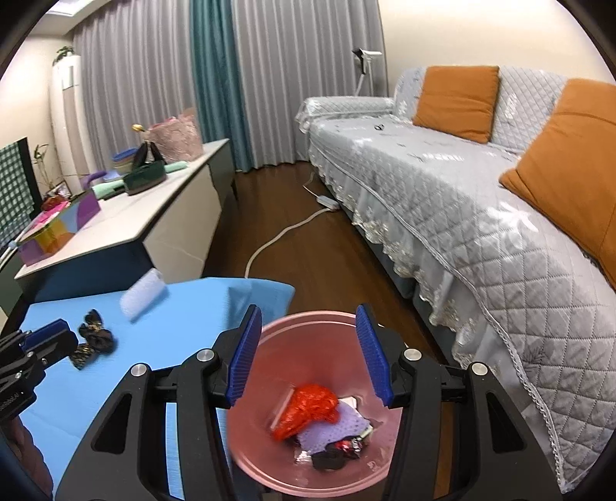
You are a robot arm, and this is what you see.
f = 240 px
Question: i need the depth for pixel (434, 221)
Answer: That's 15.6 in.

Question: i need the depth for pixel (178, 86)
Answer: That's 56.4 in.

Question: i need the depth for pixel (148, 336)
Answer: That's 10.4 in.

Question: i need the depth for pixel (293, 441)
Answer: That's 12.5 in.

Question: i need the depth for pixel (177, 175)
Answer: That's 23.3 in.

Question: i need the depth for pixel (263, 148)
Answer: That's 77.2 in.

